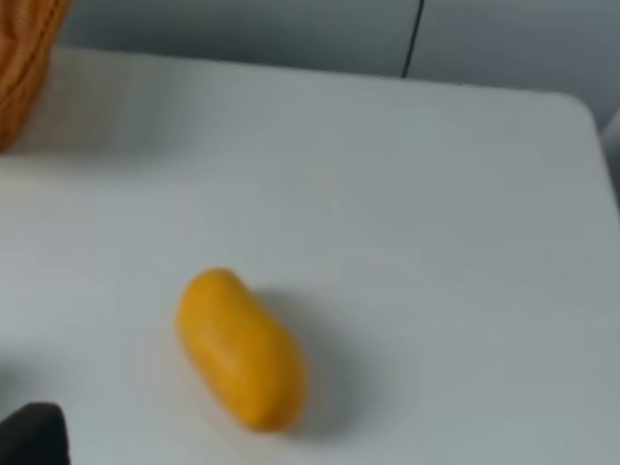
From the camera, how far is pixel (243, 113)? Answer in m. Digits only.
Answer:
0.669
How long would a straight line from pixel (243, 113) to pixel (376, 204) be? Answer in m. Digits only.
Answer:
0.143
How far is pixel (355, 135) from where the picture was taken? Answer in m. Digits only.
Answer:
0.670
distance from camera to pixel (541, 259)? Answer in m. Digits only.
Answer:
0.620
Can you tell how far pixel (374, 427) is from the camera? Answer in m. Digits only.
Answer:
0.518
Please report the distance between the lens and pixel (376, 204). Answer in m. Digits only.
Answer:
0.632
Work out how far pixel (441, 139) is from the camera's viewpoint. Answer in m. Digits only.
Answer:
0.680
